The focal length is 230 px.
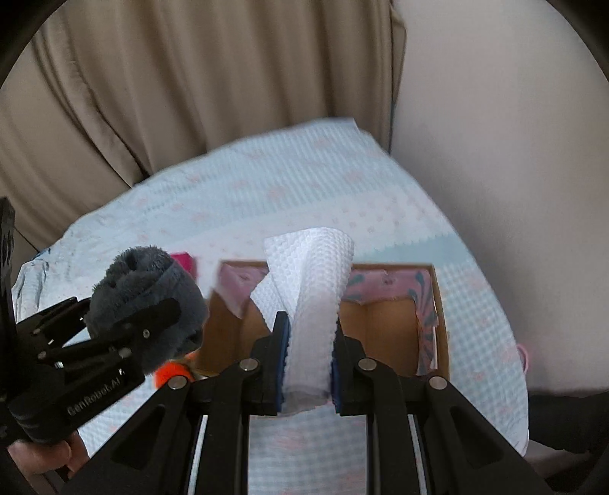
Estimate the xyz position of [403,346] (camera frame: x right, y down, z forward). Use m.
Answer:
(0.149, 0.135, 0.313)

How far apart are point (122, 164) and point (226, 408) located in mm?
956

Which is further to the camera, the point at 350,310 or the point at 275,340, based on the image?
the point at 350,310

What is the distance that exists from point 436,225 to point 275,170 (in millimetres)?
423

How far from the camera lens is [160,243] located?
1.714ft

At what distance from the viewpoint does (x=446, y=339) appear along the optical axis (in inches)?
8.94

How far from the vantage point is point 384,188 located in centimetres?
51.4

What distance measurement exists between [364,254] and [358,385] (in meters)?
0.374

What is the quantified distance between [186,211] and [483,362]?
2.493 ft

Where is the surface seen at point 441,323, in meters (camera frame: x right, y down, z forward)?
(0.166, 0.080, 0.240)

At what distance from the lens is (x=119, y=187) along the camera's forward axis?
2.279ft

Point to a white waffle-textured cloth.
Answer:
(312, 289)

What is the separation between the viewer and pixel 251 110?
70.5cm

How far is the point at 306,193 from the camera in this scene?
0.536m

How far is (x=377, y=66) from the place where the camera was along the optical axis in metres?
0.614

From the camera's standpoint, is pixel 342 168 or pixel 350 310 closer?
pixel 350 310

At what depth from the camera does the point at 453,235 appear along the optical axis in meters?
0.423

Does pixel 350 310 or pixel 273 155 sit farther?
pixel 273 155
